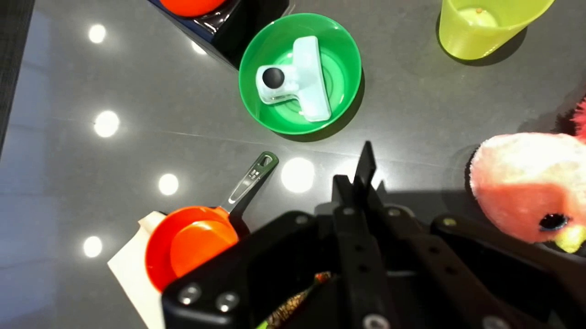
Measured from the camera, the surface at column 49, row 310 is 43.4 cm away.
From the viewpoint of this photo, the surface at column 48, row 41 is 48.1 cm away.
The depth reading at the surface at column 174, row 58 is 42.0 cm.
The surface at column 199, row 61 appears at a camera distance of 41.0 cm.
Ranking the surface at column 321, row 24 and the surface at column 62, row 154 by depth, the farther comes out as the surface at column 62, row 154.
